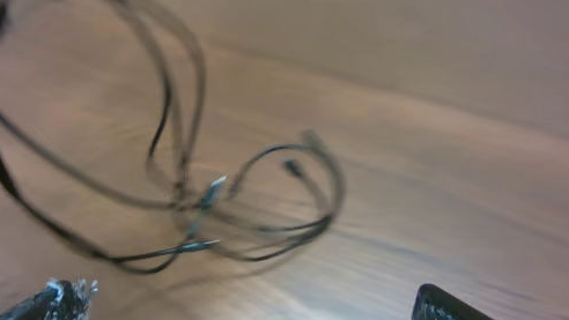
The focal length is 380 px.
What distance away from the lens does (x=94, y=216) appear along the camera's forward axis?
1.700 ft

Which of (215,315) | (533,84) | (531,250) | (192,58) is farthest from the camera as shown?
(192,58)

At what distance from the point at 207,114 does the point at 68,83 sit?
12.32 inches

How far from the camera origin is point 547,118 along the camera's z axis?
1.804 ft

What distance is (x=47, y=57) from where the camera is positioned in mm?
763

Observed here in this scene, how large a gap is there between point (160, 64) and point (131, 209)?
326mm

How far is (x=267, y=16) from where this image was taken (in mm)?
643

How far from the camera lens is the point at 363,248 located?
471 mm

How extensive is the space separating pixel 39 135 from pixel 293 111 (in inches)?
17.50

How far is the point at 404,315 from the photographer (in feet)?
1.385

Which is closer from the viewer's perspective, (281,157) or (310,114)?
(281,157)

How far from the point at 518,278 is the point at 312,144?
30.3 centimetres

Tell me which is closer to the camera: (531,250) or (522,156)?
(531,250)

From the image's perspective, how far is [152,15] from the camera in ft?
2.555

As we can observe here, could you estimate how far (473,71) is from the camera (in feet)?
1.798

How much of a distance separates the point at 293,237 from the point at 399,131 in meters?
0.236

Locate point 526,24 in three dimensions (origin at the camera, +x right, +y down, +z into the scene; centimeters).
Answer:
(29.1, -16.3, 47.6)

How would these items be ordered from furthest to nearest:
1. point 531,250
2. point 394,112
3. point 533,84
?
1. point 394,112
2. point 533,84
3. point 531,250

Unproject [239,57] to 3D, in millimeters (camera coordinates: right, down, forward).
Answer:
(-86, -196, 713)

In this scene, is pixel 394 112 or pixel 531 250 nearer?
pixel 531 250

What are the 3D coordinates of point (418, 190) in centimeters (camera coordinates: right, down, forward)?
(17.8, 4.0, 51.7)

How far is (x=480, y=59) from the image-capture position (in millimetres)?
533

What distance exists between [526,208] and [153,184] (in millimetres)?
504
